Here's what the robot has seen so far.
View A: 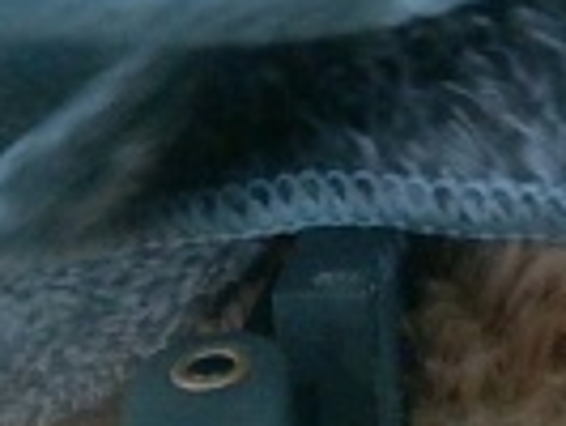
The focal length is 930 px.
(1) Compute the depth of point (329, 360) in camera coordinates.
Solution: About 8.3 centimeters from the camera.
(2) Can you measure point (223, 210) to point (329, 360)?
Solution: Roughly 1.9 centimeters in a straight line.
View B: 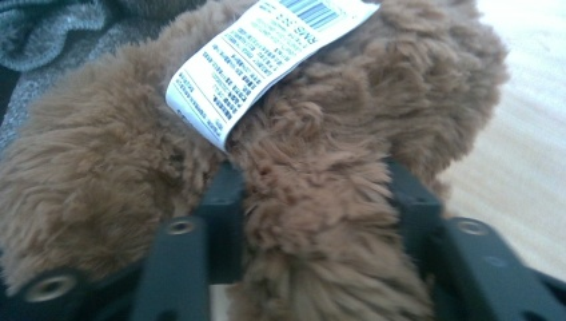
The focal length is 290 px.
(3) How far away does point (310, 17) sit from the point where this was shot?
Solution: Close to 8.9 centimeters.
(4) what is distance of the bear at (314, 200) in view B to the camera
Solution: Looks like 8.0 centimeters.
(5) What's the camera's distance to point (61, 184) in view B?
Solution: Around 8.2 centimeters.
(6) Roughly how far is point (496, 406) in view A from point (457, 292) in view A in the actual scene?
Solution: The distance is about 1.2 centimeters.
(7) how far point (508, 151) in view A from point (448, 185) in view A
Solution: Straight line: 0.6 centimeters.
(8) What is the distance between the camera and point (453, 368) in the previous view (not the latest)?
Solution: 8.9 centimeters from the camera.
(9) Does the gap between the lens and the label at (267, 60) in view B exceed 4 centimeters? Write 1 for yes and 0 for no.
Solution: 1
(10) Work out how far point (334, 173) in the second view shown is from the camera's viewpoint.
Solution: I'd estimate 8.4 centimeters.
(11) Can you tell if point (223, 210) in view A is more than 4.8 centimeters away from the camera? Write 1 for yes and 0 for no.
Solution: 1
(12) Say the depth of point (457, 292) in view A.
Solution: It's roughly 9.1 centimeters from the lens.
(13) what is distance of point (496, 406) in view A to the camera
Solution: That's 8.7 centimeters.
